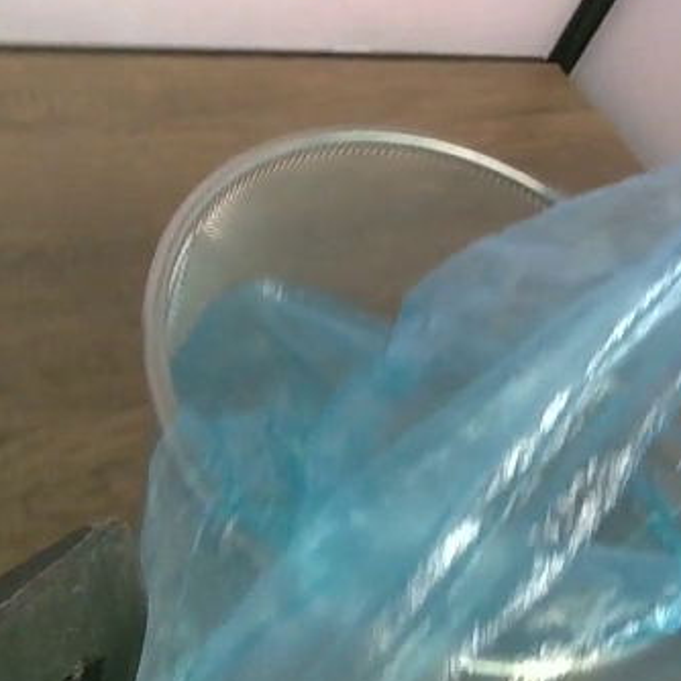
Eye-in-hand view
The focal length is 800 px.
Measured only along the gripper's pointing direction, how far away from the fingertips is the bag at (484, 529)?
8.6 centimeters
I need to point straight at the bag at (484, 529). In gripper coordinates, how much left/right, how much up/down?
right 0.6 centimeters and down 7.2 centimeters
